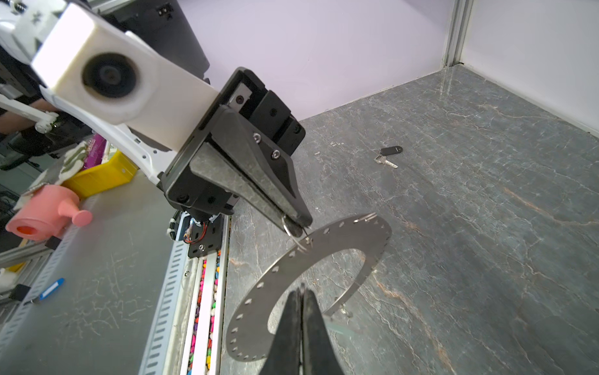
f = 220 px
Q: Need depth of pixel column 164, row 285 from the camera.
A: 43.5 cm.
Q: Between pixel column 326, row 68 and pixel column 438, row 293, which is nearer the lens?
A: Pixel column 438, row 293.
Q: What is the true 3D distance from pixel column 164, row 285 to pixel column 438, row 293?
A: 47.7 cm.
